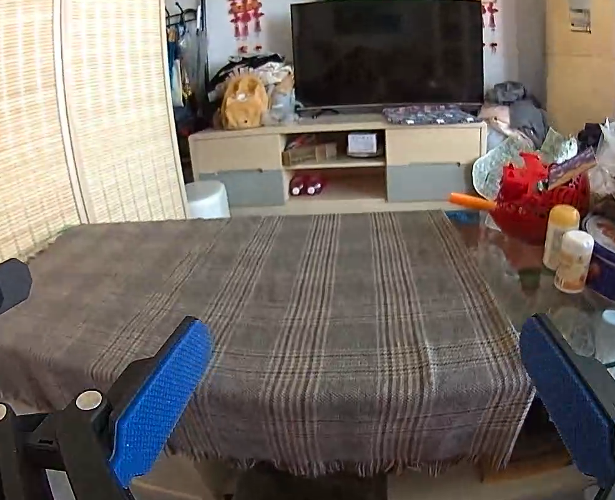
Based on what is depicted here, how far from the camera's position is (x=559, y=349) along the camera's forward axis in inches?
3.33

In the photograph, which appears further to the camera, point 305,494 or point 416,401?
point 305,494

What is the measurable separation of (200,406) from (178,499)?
0.37 m

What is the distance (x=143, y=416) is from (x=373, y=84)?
2132 mm

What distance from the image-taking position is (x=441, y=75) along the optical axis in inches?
73.30

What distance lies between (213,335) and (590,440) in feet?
1.53

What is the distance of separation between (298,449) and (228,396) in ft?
0.37

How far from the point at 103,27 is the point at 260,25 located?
4.137 feet

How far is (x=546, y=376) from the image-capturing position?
88 mm

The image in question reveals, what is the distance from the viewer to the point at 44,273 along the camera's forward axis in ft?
2.25

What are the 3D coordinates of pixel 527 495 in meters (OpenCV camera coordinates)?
(0.364, 0.454, 0.499)

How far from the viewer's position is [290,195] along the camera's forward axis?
76.99 inches

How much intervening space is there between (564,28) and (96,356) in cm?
222.4

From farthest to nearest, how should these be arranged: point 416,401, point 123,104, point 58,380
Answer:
point 123,104, point 58,380, point 416,401

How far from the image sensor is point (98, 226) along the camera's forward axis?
3.014ft

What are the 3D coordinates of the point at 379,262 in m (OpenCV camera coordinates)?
(0.118, 0.021, 0.622)

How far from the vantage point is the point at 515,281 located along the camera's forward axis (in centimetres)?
52.9

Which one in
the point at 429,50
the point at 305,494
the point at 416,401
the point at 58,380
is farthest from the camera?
the point at 429,50

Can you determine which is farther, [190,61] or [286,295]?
[190,61]

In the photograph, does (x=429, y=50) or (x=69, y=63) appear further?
(x=429, y=50)

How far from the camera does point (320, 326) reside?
48.6 centimetres

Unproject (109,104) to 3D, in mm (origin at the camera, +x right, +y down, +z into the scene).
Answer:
(-690, -467, 1118)

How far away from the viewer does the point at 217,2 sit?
198.6cm
